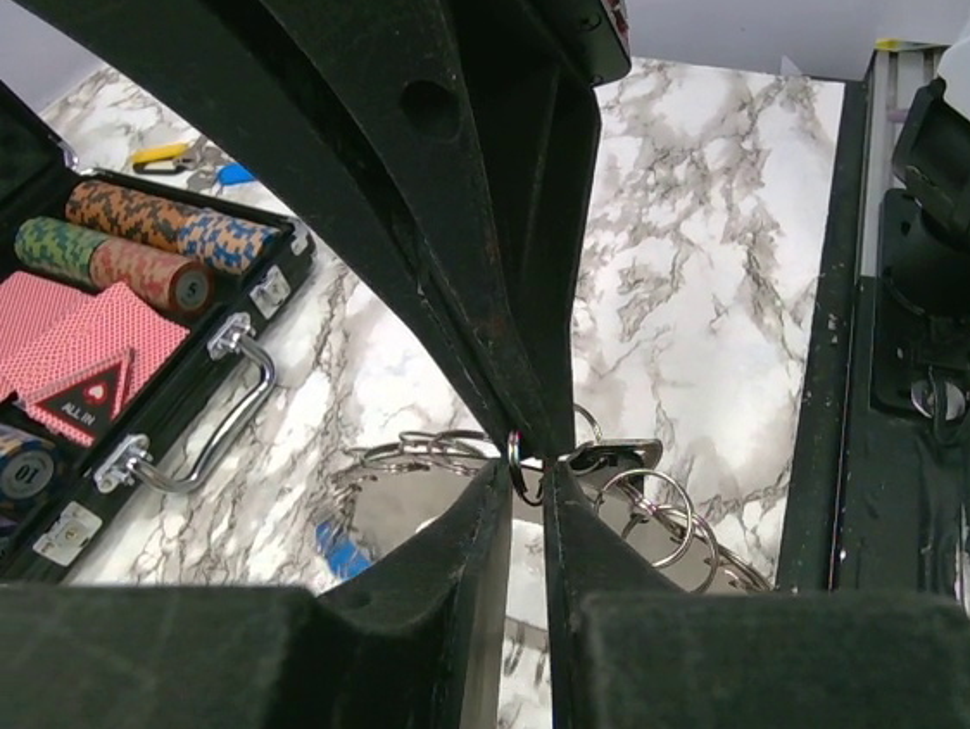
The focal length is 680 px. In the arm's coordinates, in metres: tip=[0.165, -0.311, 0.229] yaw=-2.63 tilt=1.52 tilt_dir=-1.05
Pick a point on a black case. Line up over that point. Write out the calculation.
Black case: at (78, 508)
Spot straight below the gripper: (528, 476)
Gap right in the image ~ -0.258 m
Gap up in the image ~ 0.088 m (measured in the arm's xy plane; from this camera angle, the point appears below the landing spot)
Image right, in the arm's axes = (cos(yaw), sin(yaw)) = (cos(-2.63), sin(-2.63)) = (-0.872, -0.490)
Image up, in the arm's axes = (-sin(yaw), cos(yaw)) = (0.490, -0.872)
Move = gap right * image right + gap up * image up = -0.258 * (-0.872, -0.490) + 0.088 * (0.490, -0.872) = (0.268, 0.050) m
Goal = tip + move = (0.165, -0.311) + (0.268, 0.050) = (0.433, -0.261) m
Distance to move = sqrt(0.268**2 + 0.050**2) = 0.273 m
Lined up before the move (within 0.02 m)? 0.273 >= 0.02, so no
